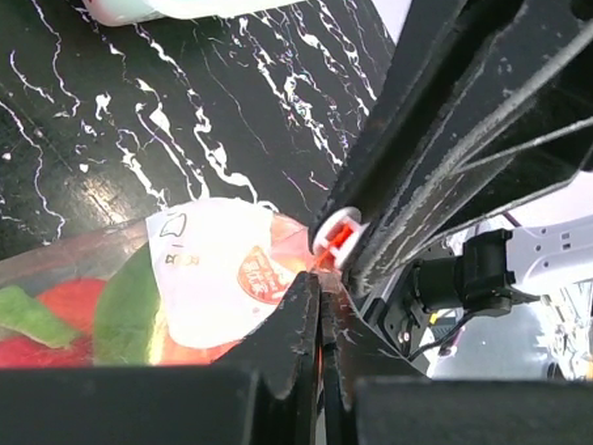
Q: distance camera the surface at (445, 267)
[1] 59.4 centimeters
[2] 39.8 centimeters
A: 1
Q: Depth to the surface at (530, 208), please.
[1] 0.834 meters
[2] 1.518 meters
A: 1
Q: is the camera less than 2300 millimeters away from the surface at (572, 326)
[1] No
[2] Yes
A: 2
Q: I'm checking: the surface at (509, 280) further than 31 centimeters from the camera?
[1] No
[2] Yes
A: 2
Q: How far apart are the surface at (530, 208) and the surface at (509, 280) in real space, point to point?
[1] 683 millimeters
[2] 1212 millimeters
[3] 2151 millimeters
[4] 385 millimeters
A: 4
